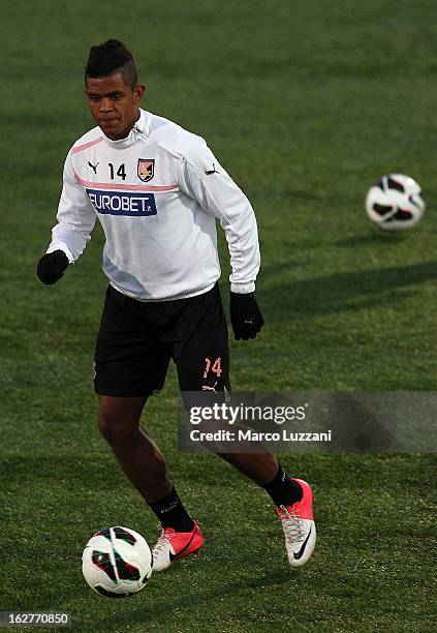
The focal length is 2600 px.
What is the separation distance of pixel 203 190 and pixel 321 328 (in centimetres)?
781

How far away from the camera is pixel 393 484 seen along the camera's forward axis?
568 inches

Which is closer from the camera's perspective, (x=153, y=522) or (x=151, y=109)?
(x=153, y=522)

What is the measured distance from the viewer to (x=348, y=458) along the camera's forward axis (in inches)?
596

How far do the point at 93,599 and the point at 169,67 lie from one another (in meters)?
23.6

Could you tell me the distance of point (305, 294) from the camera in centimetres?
2073

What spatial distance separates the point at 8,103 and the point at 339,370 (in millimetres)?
14954

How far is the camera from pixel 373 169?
27156 mm

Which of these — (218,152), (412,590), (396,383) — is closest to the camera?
(412,590)

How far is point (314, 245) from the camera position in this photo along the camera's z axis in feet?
75.3

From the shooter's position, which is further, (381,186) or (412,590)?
(381,186)

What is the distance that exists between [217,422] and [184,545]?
2.87 feet

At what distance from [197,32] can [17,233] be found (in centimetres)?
1528

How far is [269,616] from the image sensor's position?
11578 mm

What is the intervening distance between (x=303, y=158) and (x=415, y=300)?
776cm

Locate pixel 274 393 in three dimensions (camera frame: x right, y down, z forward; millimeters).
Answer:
(367, 506, 17078)

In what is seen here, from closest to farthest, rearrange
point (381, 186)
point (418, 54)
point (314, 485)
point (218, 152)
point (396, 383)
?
point (314, 485) → point (396, 383) → point (381, 186) → point (218, 152) → point (418, 54)

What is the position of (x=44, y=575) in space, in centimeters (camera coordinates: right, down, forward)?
(-82, 123, 1231)

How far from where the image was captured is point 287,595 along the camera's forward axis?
11977 millimetres

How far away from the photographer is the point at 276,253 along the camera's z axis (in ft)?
74.0

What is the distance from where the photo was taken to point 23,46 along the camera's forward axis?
3703 cm

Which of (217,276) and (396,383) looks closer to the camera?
(217,276)

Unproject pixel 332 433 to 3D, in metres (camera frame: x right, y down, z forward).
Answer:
(0.70, 0.72, 15.89)
